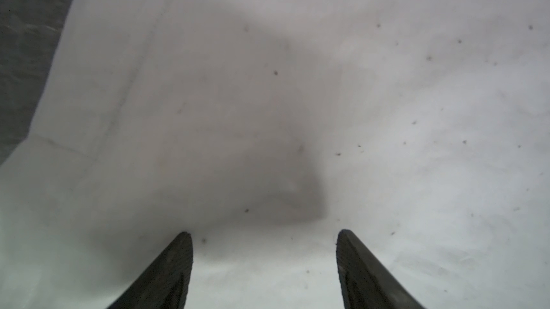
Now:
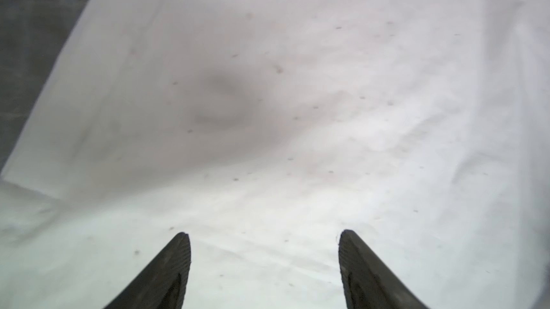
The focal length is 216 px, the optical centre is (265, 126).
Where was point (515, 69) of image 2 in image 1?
out of view
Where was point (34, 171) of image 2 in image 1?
[82, 112]
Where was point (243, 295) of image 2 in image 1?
[325, 304]
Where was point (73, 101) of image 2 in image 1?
[134, 17]
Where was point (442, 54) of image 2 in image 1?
out of view
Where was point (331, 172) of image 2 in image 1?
[465, 162]
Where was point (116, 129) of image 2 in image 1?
[188, 65]
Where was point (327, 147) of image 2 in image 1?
[466, 124]
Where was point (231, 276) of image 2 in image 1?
[314, 279]
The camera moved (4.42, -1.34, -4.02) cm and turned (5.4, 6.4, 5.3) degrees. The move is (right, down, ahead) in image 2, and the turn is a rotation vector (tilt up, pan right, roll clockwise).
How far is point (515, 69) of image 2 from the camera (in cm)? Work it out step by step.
Match in image 1: out of view, so can't triangulate
Depth by eye ≈ 21.4 cm
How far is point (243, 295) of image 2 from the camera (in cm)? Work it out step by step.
Match in image 1: (325, 304)
Lens distortion: small, but non-square pixels can throw off triangulation
Depth by eye ≈ 15.2 cm
